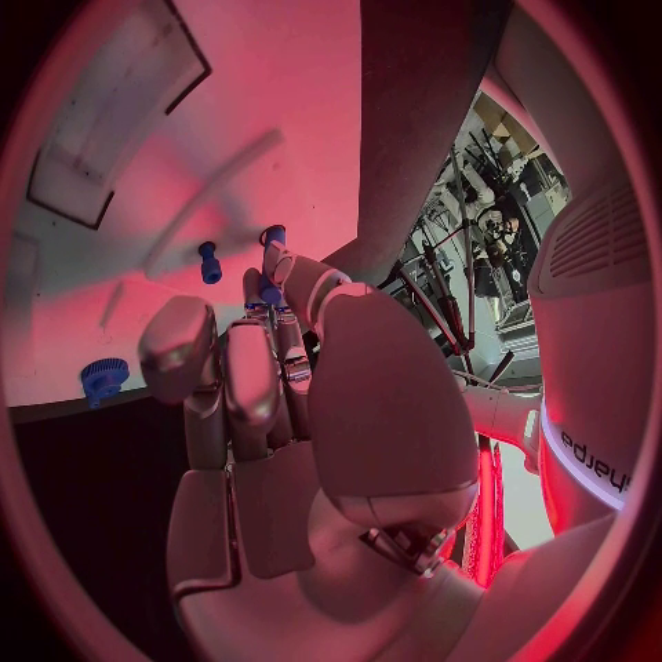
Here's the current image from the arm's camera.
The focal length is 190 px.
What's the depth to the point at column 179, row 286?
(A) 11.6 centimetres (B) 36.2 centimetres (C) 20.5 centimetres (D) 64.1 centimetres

(A) 11.6 centimetres

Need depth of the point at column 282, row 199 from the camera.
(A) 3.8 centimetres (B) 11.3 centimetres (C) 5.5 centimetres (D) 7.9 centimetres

(B) 11.3 centimetres

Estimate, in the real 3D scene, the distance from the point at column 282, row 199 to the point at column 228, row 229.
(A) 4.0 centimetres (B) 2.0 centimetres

(A) 4.0 centimetres

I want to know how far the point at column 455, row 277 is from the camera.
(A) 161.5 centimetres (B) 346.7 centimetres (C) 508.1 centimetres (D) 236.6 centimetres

(D) 236.6 centimetres

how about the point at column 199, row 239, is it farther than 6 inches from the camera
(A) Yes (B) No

(B) No

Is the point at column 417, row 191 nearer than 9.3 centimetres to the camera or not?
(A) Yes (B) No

(B) No

